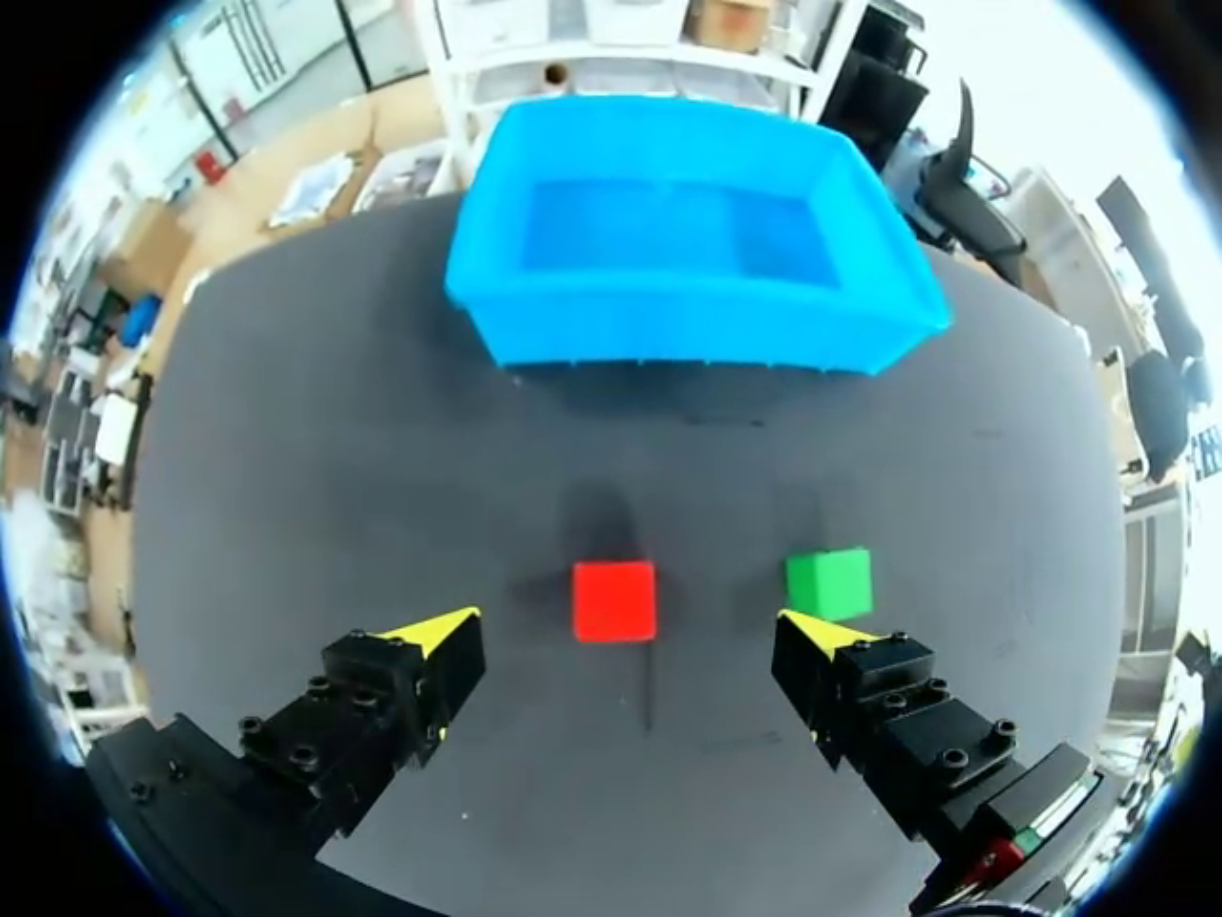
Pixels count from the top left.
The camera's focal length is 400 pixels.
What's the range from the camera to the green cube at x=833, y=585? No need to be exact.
15 centimetres
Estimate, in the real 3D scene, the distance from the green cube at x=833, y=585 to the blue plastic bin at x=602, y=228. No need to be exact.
23 centimetres
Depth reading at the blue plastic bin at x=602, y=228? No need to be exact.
22 centimetres
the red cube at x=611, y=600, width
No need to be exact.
3 centimetres
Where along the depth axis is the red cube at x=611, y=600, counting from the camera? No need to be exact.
15 centimetres
